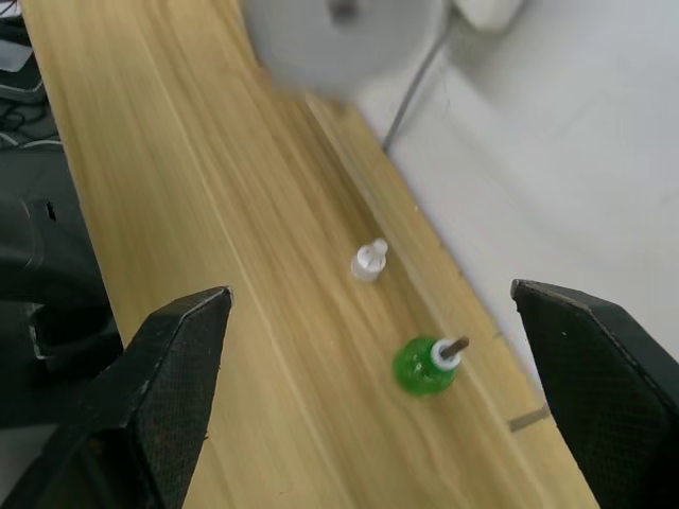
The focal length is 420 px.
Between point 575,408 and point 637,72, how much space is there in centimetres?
25.1

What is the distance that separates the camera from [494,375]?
0.36m

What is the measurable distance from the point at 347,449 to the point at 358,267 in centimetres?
14.0

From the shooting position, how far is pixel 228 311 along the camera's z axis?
0.10 meters

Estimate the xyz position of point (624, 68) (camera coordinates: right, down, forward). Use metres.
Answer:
(0.171, -0.111, 0.245)

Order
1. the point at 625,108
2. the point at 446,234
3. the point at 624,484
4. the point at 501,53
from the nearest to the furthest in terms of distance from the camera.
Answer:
the point at 624,484 < the point at 625,108 < the point at 501,53 < the point at 446,234

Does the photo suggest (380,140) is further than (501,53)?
Yes

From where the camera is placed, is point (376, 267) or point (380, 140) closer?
point (376, 267)

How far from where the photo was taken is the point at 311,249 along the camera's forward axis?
35.7 cm

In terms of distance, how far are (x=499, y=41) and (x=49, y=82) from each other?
38.2cm

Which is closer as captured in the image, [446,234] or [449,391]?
[449,391]

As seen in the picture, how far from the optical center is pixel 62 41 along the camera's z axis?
0.39 m

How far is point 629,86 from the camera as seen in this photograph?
0.806 feet

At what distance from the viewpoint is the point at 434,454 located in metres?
0.30

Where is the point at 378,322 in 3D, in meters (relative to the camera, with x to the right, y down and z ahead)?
(0.032, 0.058, 0.342)

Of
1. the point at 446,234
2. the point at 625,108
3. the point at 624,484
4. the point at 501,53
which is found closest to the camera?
the point at 624,484

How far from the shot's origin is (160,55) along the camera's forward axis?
16.34 inches

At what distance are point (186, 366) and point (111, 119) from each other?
36.6cm

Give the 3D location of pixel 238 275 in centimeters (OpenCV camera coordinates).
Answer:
(-7.9, 1.7, 32.7)

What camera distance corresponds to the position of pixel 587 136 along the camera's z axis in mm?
277

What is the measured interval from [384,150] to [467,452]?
0.30 m

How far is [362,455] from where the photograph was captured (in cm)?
28.7

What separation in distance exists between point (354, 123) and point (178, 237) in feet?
0.74
